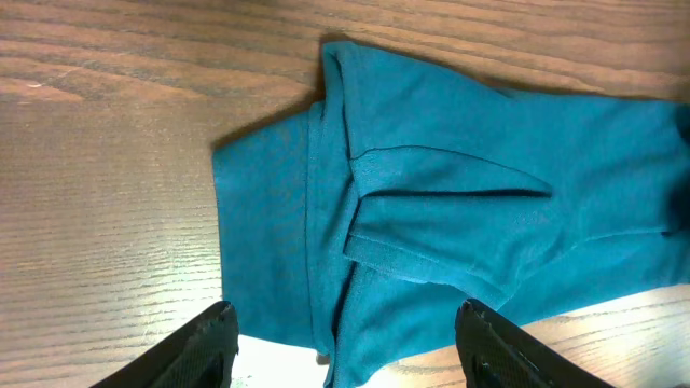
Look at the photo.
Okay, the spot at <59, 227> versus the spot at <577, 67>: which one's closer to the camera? the spot at <59, 227>
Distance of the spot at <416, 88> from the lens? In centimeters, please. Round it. 27 cm
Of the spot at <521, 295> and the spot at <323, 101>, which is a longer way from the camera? the spot at <521, 295>
